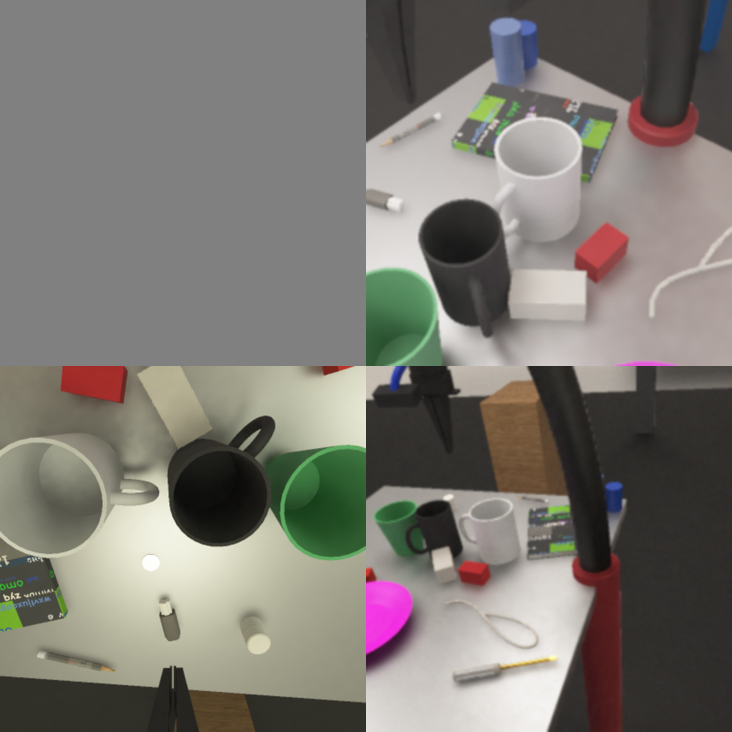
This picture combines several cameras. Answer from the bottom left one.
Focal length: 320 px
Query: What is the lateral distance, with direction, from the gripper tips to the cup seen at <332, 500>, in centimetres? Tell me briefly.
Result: Should be 16 cm to the right.
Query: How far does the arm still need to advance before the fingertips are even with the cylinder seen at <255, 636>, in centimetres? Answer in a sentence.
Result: The cylinder seen at <255, 636> is 17 cm ahead.
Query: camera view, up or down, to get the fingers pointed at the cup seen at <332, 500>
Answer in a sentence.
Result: That's a move up.
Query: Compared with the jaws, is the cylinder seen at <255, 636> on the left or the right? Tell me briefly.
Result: Right, as far as I can tell.
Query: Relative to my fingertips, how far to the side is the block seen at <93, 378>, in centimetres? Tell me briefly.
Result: 7 cm to the left, more or less.
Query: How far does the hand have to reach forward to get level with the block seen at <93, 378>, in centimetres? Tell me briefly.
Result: 16 cm forward.
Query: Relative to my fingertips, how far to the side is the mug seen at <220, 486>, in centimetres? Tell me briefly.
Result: About 5 cm to the right, I think.
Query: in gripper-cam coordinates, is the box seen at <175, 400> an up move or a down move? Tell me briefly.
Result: Up in the wrist-cam view.
